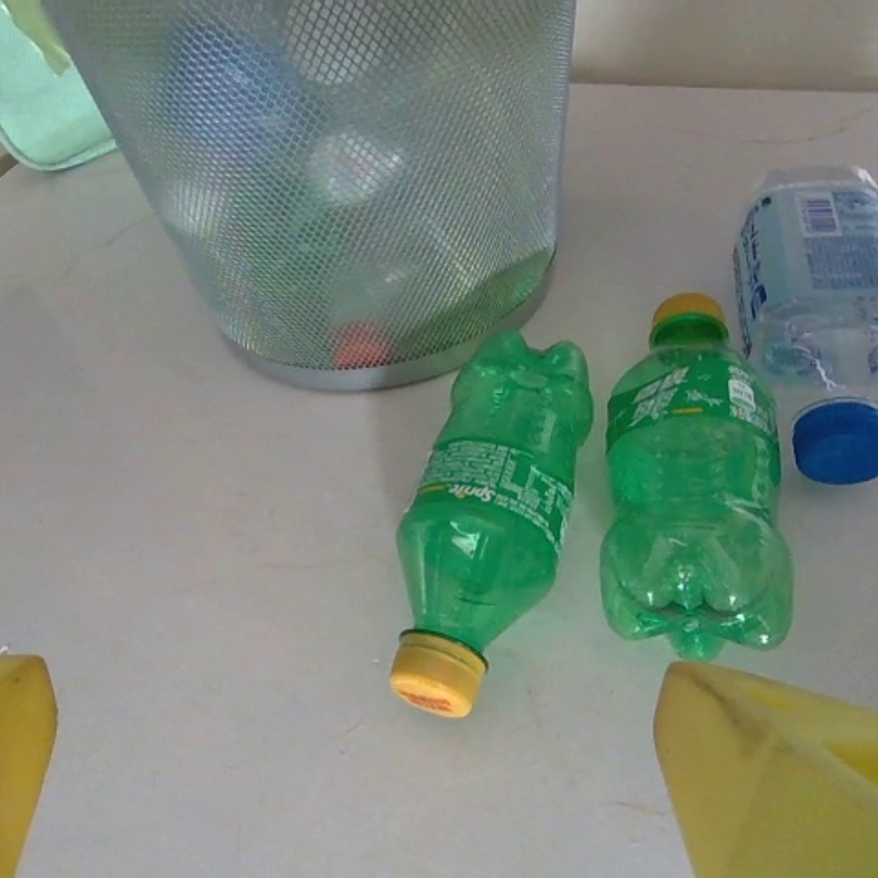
Would the horizontal pixel coordinate of the centre be smaller than that of the blue cap at 844,439? Answer: Yes
If this photo were turned upside down, would the green bottle at 481,531 show up to the left or right of the blue cap at 844,439? Answer: Right
